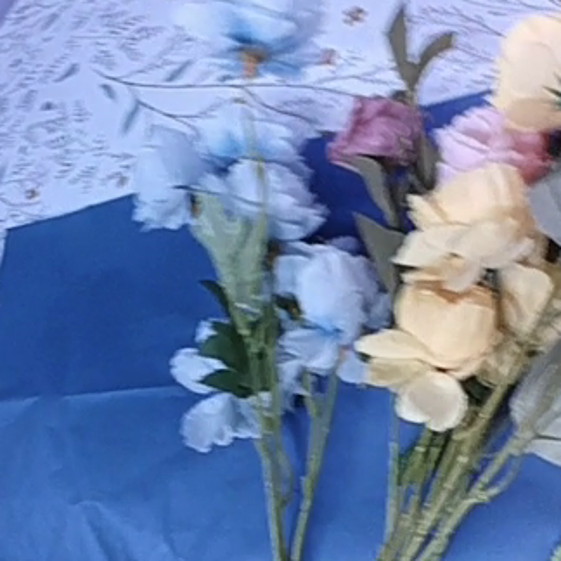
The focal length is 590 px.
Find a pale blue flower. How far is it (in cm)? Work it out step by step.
Pixel: (172, 168)
Endpoints: (148, 225), (188, 136)
Apparent size = √((188 − 148)² + (225 − 136)²) = 98 px
True size ≈ 5.5 cm
Distance from the camera = focal length × true size / apparent size = 590 × 5.5 / 98 = 33.1 cm
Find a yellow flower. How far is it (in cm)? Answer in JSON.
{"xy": [553, 52], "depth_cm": 18.9}
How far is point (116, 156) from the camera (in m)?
0.449
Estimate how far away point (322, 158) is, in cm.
34.6
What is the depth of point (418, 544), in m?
0.236
